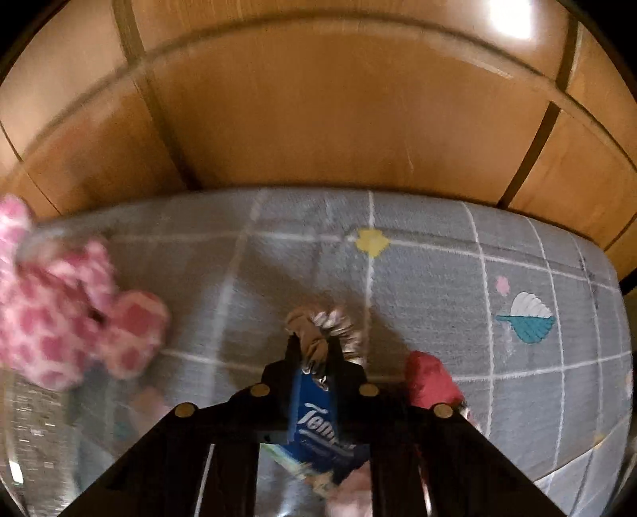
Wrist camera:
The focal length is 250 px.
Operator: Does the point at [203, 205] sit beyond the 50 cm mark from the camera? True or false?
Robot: false
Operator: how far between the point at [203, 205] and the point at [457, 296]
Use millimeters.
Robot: Roughly 251 mm.
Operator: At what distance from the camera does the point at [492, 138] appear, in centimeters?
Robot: It's 16.1 cm away.
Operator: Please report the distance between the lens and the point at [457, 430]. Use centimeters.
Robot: It's 5.2 cm away.
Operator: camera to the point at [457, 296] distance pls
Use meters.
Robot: The depth is 0.169 m.
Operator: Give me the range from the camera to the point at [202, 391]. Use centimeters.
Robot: The point at [202, 391] sits about 14.6 cm away.
